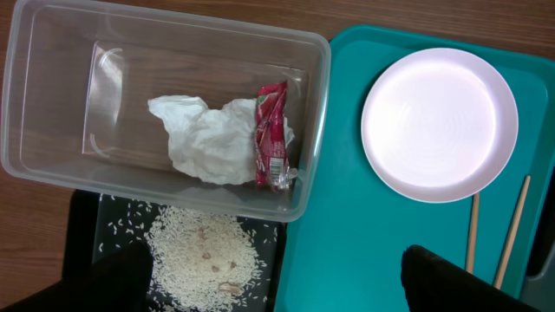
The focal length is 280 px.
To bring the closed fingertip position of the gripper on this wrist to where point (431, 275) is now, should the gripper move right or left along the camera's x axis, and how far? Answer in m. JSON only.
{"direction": "right", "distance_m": 0.044}

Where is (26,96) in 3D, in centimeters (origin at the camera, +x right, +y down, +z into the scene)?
(-26.8, -6.3, 29.7)

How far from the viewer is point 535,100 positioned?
1.161ft

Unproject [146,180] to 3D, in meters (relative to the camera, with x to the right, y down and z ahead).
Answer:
(-0.160, 0.030, 0.340)

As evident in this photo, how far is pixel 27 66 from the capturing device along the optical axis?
0.961 feet

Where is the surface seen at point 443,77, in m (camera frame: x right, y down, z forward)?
(0.207, -0.098, 0.350)

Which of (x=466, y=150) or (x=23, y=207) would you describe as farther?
(x=23, y=207)

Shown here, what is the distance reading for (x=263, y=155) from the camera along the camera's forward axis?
12.62 inches

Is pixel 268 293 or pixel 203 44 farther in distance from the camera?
pixel 268 293

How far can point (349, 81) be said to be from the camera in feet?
1.188

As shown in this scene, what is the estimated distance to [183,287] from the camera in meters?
0.385

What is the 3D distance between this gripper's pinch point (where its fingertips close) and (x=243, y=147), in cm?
24.3

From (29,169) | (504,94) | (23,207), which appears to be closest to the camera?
(29,169)

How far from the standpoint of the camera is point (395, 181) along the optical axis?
13.97 inches

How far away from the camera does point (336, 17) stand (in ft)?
1.178

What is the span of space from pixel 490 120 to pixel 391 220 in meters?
0.177

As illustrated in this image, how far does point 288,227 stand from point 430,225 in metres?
0.187

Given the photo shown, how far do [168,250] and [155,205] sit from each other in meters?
0.064

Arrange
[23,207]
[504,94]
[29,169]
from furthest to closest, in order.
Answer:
[23,207] > [504,94] > [29,169]

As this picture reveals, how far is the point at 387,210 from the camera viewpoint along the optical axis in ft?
1.210

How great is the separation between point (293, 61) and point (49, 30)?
0.273 metres

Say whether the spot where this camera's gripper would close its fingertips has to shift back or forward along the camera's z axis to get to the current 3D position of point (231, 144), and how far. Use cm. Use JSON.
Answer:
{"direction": "forward", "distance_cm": 23.7}

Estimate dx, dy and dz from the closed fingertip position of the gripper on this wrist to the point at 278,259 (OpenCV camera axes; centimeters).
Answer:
(0.1, 10.5, 27.9)

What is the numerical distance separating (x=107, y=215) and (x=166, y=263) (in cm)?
10.4

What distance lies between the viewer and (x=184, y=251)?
0.381 meters

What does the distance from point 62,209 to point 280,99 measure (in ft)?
1.113
